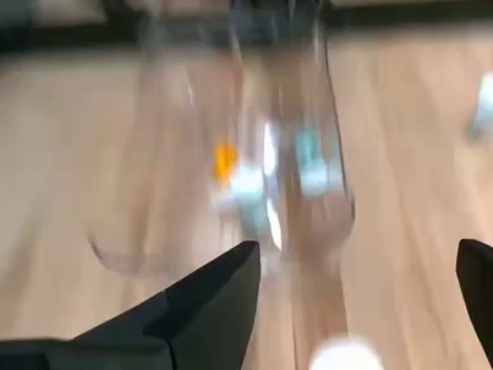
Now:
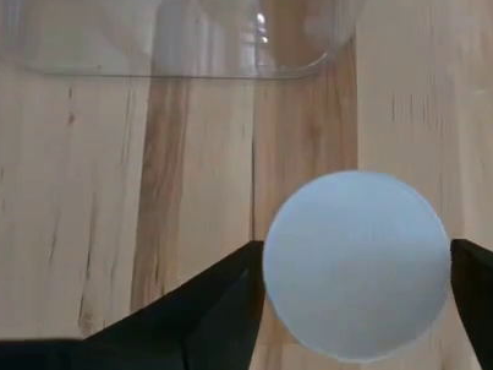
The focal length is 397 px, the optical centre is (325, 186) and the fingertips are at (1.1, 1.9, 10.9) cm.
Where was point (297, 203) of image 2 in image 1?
[321, 359]
